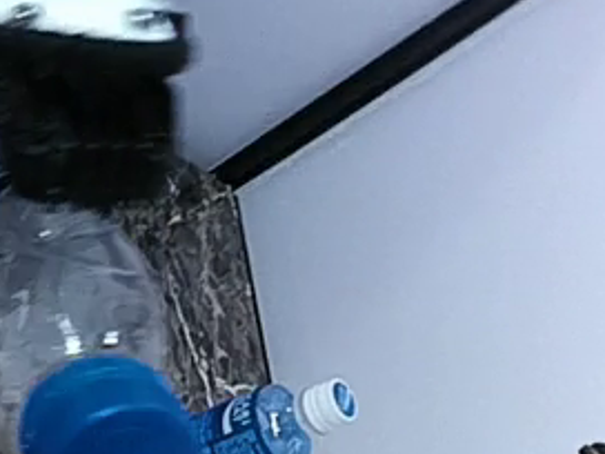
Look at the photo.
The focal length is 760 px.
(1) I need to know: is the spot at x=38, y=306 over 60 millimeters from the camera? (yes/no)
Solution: Yes
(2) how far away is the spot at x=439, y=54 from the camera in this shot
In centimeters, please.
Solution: 87.5 centimeters
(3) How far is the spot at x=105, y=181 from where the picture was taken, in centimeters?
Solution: 14.1 centimeters
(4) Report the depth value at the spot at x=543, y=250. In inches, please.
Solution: 28.1 inches
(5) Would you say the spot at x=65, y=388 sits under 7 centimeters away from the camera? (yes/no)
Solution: No
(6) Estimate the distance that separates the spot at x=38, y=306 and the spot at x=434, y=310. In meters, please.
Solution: 0.645 meters
